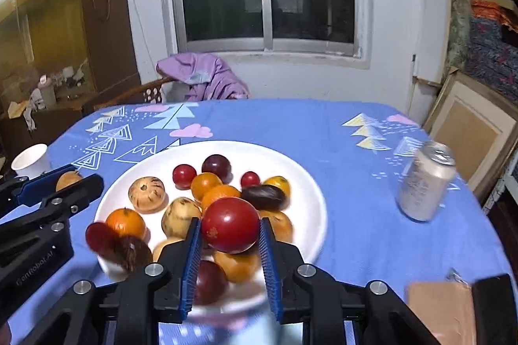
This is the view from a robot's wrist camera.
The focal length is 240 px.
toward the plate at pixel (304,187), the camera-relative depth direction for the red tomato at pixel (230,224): farther
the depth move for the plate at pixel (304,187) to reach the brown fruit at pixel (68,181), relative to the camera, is closer
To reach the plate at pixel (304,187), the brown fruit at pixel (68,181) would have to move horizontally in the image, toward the right.
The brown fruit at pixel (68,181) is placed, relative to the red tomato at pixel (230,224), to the left in this shot.
